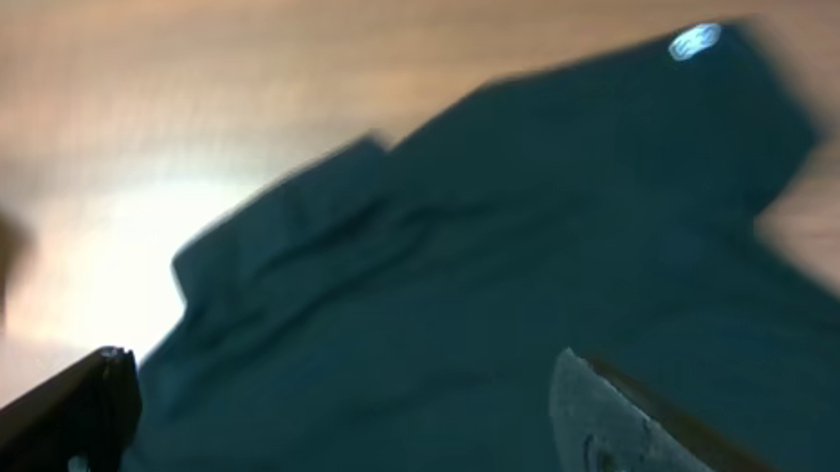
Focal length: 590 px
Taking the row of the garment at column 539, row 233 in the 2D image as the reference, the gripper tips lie below it.
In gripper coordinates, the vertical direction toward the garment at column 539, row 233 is down.
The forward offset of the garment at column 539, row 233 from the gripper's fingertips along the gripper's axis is 25.6 cm.
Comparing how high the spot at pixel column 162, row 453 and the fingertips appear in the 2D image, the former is lower.
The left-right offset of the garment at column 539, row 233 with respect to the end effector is 12.6 cm right.
